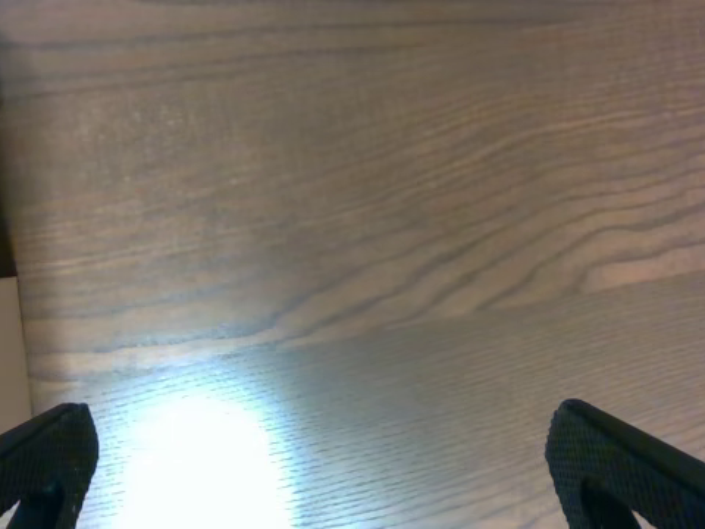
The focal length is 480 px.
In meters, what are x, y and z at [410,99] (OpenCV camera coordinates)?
(0.040, -0.114, 0.332)

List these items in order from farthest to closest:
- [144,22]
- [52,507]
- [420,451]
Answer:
[420,451]
[144,22]
[52,507]

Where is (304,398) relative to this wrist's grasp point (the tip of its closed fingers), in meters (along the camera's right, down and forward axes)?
(-0.028, 0.062, 0.246)

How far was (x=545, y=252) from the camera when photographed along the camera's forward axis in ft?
1.165

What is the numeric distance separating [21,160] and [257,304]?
185 millimetres

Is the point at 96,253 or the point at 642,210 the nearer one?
the point at 96,253

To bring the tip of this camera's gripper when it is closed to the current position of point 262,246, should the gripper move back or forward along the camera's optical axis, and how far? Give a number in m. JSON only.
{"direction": "forward", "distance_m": 0.232}

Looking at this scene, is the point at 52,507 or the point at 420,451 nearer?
the point at 52,507

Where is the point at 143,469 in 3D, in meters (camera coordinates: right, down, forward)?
(-0.150, 0.147, 0.329)

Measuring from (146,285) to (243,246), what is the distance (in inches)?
2.84

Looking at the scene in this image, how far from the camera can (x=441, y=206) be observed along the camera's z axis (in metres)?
0.342

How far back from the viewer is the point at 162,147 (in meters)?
0.312

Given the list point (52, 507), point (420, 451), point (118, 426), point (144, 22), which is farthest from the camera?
point (420, 451)

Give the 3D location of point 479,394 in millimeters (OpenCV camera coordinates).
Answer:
(93, 96, 358)

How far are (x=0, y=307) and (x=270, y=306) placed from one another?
0.562ft

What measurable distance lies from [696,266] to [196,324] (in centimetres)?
37.1

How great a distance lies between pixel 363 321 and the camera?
1.120 ft

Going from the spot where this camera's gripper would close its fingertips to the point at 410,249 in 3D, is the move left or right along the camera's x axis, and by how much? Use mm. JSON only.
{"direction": "right", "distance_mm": 47}

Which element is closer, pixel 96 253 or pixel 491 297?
pixel 96 253

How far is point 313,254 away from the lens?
1.091 feet

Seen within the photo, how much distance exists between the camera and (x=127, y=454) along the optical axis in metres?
0.327

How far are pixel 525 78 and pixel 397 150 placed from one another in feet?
0.341

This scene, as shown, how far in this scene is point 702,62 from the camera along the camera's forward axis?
0.359 metres

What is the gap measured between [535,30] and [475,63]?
0.161 ft

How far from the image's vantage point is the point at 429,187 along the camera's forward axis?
33.9cm

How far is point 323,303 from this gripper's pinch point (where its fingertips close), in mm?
242

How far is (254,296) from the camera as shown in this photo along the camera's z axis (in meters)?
0.329
